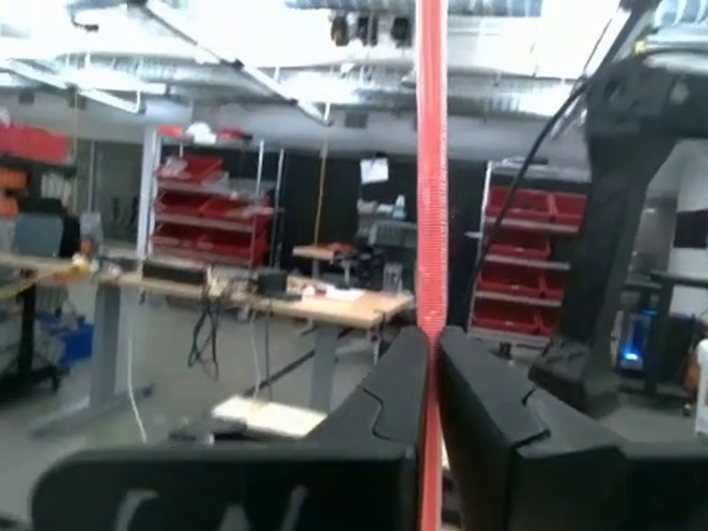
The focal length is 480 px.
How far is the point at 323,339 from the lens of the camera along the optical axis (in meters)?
2.084

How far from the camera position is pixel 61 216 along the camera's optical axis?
2201 millimetres

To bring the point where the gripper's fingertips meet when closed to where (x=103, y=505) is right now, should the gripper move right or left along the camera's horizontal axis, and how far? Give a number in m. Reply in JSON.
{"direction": "left", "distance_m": 0.037}

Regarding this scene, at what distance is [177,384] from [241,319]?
4.536ft

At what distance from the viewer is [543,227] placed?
3632mm

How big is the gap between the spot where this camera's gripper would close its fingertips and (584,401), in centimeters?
34.3

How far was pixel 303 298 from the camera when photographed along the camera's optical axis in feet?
6.220

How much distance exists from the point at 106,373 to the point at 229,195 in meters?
2.447

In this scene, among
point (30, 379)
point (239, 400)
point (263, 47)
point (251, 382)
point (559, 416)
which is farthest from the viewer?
point (263, 47)

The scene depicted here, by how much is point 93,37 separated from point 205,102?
1076 millimetres

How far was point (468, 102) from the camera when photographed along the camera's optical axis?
4.490m

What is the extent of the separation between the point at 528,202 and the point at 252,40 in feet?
9.150

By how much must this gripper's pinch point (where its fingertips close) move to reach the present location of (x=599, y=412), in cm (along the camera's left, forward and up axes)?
(-19.4, 28.6, -10.7)

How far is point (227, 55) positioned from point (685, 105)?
14.981 ft

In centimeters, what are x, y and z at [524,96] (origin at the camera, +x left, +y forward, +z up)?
(-161.1, 440.2, 159.6)

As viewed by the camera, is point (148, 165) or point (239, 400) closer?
point (239, 400)

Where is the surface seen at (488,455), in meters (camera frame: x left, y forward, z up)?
(-0.020, 0.067, -0.027)

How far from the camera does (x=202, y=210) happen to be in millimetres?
4667

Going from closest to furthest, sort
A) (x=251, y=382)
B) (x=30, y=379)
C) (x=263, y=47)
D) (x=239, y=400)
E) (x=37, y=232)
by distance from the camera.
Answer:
(x=239, y=400) → (x=37, y=232) → (x=30, y=379) → (x=251, y=382) → (x=263, y=47)

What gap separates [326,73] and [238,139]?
3.606 feet

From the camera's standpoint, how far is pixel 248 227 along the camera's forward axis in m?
4.535

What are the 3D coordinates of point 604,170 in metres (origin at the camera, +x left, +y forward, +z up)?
(-0.213, 0.391, 0.081)

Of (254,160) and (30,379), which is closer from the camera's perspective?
(30,379)

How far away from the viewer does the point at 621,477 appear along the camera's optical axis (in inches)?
1.38

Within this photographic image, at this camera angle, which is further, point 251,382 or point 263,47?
point 263,47

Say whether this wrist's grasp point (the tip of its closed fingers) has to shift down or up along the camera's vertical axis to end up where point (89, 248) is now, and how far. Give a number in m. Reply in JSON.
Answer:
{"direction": "up", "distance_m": 0.101}

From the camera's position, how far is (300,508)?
35mm
